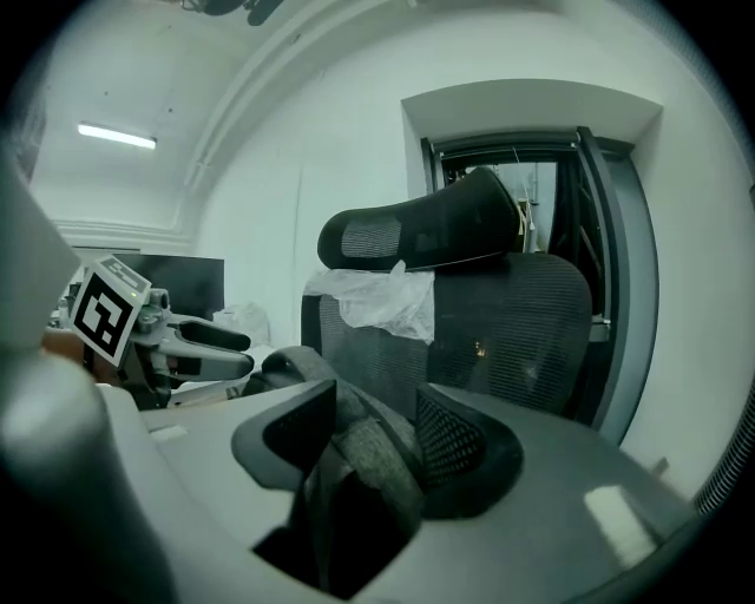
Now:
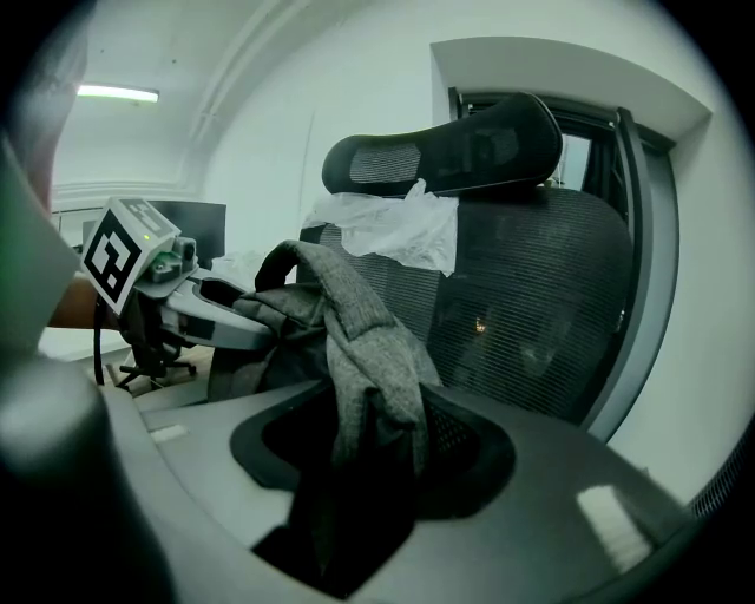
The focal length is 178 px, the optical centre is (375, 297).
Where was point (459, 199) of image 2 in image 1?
[435, 274]
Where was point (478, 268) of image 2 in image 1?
[454, 335]
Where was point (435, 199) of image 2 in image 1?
[415, 277]
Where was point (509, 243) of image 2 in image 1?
[478, 312]
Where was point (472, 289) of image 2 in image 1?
[453, 348]
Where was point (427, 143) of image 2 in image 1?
[405, 217]
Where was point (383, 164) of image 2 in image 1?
[369, 239]
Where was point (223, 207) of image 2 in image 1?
[221, 261]
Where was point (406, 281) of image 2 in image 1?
[396, 347]
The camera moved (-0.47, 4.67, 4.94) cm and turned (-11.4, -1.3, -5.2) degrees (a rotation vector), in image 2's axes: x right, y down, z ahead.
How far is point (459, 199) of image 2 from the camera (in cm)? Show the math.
Same point in image 1: (435, 274)
Lens distortion: too large to triangulate
Estimated depth ~ 19.3 cm
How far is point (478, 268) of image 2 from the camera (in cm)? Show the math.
Same point in image 1: (454, 335)
Lens distortion: too large to triangulate
Estimated depth ~ 17.6 cm
